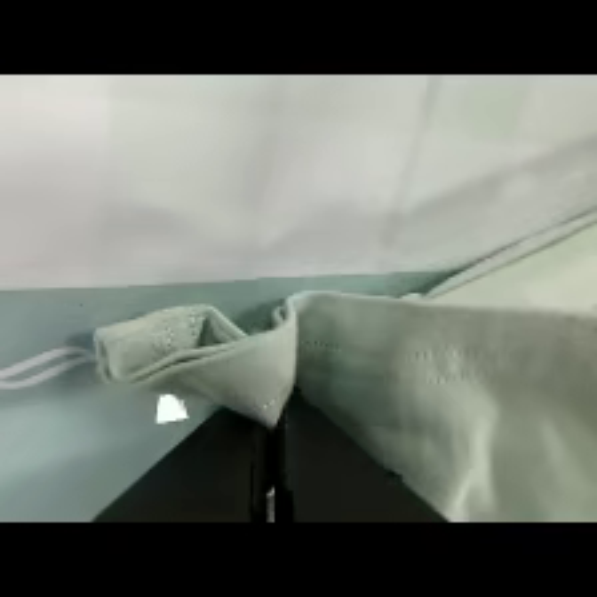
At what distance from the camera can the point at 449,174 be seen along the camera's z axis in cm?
17.7

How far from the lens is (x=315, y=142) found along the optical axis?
153mm

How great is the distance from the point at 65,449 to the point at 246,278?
0.061 m

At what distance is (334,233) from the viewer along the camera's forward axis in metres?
0.168

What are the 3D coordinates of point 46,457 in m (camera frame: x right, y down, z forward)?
(-0.056, 0.036, 0.155)

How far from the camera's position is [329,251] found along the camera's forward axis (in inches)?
6.70

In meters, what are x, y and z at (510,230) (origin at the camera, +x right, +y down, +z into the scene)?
(0.073, -0.025, 0.200)

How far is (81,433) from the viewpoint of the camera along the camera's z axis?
0.157m

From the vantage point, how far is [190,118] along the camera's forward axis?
5.32 inches

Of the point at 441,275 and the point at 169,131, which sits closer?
the point at 169,131

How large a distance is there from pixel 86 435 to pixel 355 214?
89 millimetres

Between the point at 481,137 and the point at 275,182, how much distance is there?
0.208ft

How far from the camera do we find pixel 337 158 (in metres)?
0.157

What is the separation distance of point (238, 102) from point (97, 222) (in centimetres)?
4.0

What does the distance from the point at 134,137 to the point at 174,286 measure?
37mm

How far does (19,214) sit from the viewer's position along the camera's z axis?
0.422ft

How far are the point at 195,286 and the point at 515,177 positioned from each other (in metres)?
0.103

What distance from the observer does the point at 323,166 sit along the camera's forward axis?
6.18 inches

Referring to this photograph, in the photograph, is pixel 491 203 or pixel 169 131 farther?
pixel 491 203

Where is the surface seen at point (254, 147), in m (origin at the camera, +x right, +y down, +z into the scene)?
(-0.005, -0.037, 0.146)
